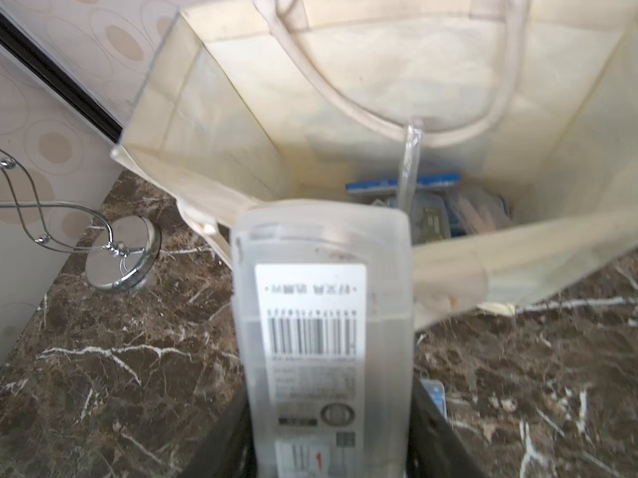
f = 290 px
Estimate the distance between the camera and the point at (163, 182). 21.6 centimetres
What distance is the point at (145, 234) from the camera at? 55.3 centimetres
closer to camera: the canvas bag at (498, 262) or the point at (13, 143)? the canvas bag at (498, 262)
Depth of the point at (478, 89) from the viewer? 25.0 centimetres
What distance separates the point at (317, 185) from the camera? 47.1 centimetres
